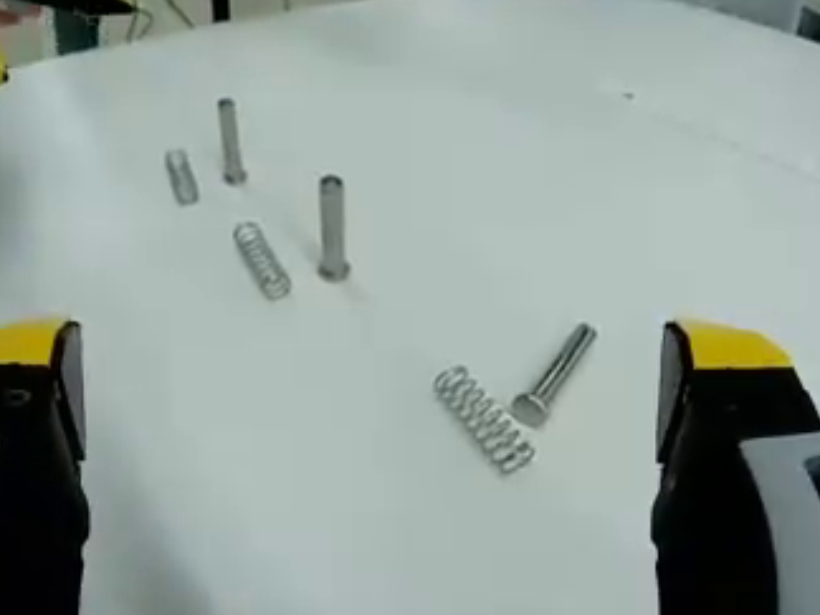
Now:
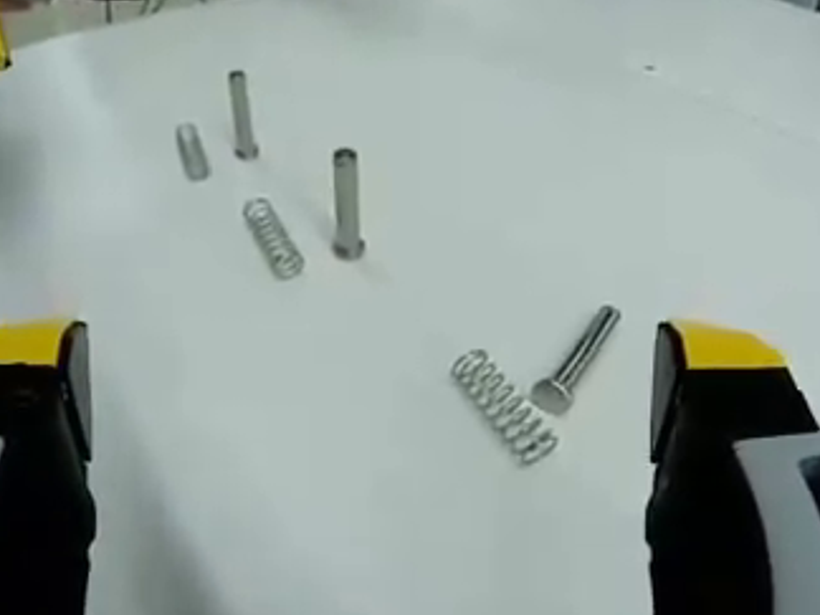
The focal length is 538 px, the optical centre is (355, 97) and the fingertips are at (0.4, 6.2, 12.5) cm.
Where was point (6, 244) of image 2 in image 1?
out of view
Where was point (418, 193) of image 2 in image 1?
[401, 218]
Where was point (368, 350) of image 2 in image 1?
[352, 367]
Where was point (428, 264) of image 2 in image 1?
[411, 285]
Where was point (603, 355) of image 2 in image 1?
[578, 371]
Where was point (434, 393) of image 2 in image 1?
[415, 408]
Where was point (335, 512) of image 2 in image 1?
[322, 519]
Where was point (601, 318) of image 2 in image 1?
[577, 335]
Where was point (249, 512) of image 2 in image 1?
[238, 520]
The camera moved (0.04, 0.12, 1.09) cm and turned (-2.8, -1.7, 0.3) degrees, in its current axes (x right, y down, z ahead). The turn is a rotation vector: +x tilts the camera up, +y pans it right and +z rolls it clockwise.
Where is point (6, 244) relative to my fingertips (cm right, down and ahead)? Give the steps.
Same point in image 1: out of view, so can't triangulate
Depth by eye ~ 26.0 cm
Right of the camera ~ -20.6 cm
Down from the camera ~ 8.7 cm
From the fingertips = (right, down, depth) - fingertips = (-20.6, 8.7, 26.0) - (0.4, 6.2, 12.5) = (-21.0, 2.5, 13.5) cm
Would closing now pinch that exact spot? no
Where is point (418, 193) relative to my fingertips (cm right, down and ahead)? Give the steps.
Same point in image 1: (401, 218)
Lens distortion: small
With the camera's turn undone = (401, 218) rotated by (2.8, 1.7, -0.3) degrees = (417, 191)
Shift in y = 191 - 193 = -2 px, too small to triangulate
Depth by eye ~ 31.2 cm
Right of the camera ~ 3.8 cm
Down from the camera ~ 5.7 cm
From the fingertips = (right, down, depth) - fingertips = (3.8, 5.7, 31.2) - (0.4, 6.2, 12.5) = (3.4, -0.5, 18.7) cm
Would closing now pinch that exact spot? no
